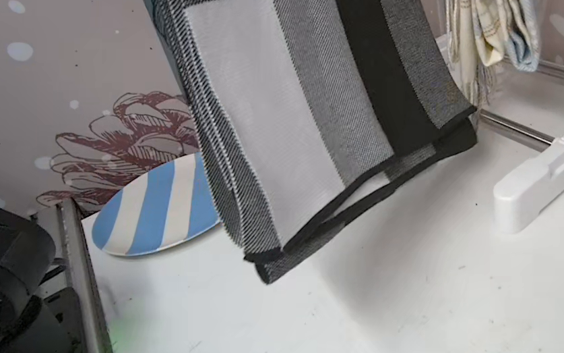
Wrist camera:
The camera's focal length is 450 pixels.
> Camera-to-surface at x=81, y=256 range? [inches] Roughly is fine. Leave out the unit.
25
> Tell me the distance between the surface at x=451, y=198 and the surface at x=155, y=341. [inches] Roughly is fine. Leave out the unit.
13
> Could you check which is nearer to the camera, the surface at x=155, y=341 or the surface at x=442, y=275?
surface at x=442, y=275
